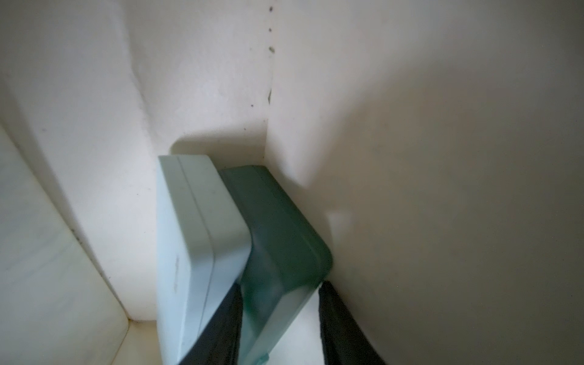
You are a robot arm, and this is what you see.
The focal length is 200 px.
How far away from the viewer does point (57, 61) sit, in centimetres? A rough figure will do. Return JSON.
Answer:
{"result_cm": 7}
Give the depth of point (192, 76) relative to the camera. (in centimetres) A rough figure will do. Return JSON.
Answer:
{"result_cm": 9}
Between point (130, 173) and point (210, 35), what's closest to the camera? Return JSON.
Answer:
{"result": "point (210, 35)"}
I want to know how far point (105, 127) is from point (172, 183). (in centimetres) A rough figure will do. Return JSON.
Answer:
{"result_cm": 4}
How much distance separates the camera from point (105, 127), in centimetres? A rough figure will do. Return JSON.
Answer:
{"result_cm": 9}
